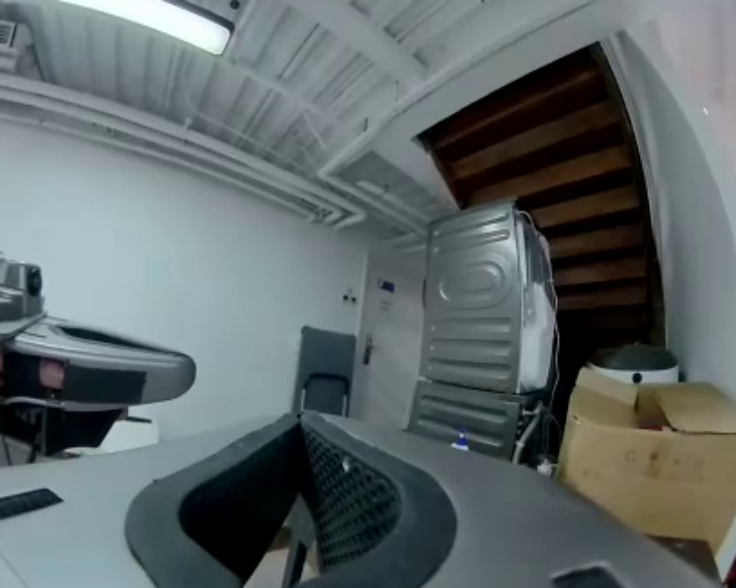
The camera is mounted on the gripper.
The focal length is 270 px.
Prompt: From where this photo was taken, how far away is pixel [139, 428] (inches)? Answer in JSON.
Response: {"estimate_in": 49.2}

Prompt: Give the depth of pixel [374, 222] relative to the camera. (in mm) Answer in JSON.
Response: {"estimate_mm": 3211}

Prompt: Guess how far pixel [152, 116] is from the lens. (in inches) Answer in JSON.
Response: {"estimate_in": 49.3}

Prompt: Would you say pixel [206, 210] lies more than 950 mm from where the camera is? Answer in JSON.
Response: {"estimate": true}

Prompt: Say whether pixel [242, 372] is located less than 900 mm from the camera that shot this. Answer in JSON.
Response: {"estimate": false}

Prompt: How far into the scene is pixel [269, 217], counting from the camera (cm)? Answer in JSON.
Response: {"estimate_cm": 232.0}

